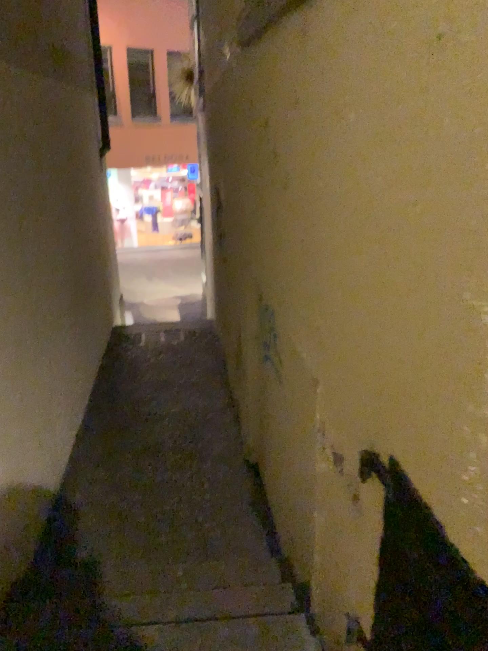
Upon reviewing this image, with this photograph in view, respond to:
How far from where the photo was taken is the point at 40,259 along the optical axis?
11.8ft

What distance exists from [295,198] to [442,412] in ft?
3.49

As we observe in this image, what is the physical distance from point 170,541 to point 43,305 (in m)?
1.71

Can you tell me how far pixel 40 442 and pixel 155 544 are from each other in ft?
3.02

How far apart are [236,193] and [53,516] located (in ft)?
7.79

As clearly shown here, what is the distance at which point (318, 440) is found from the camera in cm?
176

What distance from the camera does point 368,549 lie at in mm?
1351

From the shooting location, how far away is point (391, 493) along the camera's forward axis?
1.20m

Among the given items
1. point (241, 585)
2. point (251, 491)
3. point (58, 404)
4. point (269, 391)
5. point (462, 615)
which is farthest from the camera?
point (58, 404)

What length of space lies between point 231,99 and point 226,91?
27cm

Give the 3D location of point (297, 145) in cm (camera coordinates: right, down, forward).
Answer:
(17, -55, 173)

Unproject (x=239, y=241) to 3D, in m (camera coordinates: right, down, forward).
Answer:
(-0.03, -0.54, 3.79)

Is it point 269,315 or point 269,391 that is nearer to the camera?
point 269,315

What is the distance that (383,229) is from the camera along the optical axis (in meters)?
1.12

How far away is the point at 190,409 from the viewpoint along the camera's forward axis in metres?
4.70

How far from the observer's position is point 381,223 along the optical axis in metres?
1.13

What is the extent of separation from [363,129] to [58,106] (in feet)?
13.0

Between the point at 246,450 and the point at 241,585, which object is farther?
the point at 246,450

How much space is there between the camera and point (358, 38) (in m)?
1.15

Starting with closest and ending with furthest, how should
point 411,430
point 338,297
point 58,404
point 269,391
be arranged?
point 411,430
point 338,297
point 269,391
point 58,404

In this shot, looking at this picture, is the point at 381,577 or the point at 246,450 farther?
the point at 246,450

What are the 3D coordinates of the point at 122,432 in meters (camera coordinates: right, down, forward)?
(-0.96, 0.90, 4.31)

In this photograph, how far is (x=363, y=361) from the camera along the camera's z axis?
132 cm
